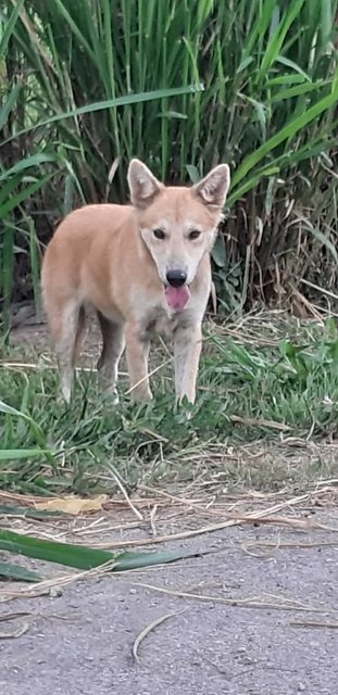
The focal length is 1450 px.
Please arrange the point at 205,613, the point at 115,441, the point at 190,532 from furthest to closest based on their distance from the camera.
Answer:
the point at 115,441 > the point at 190,532 > the point at 205,613

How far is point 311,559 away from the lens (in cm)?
428

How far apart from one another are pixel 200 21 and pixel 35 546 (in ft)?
12.2

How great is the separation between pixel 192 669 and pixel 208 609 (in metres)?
0.41

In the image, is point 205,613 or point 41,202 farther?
point 41,202

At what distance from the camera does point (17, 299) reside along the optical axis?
8117mm

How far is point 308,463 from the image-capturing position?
5.41 meters

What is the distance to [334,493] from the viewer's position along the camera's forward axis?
5.05 meters

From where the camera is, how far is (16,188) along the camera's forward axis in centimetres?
748

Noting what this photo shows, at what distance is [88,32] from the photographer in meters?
7.12

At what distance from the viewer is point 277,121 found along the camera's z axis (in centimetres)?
762

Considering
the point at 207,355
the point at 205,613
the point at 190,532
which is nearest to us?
the point at 205,613

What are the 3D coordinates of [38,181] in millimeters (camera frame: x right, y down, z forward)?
(-590, -749, 6551)

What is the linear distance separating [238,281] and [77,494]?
3136 mm

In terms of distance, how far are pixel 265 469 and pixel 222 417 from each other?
1.89ft

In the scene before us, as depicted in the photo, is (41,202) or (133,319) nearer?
(133,319)

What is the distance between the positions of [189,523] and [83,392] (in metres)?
1.31

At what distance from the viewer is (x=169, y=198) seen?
20.6 ft

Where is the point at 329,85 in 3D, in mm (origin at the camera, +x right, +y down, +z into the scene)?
(826, -1348, 7438)

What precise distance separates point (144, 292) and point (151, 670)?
122 inches

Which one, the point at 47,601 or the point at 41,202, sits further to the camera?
the point at 41,202

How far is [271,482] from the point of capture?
5137 mm

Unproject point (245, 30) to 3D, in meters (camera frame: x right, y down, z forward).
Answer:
(0.39, -1.61, 7.38)
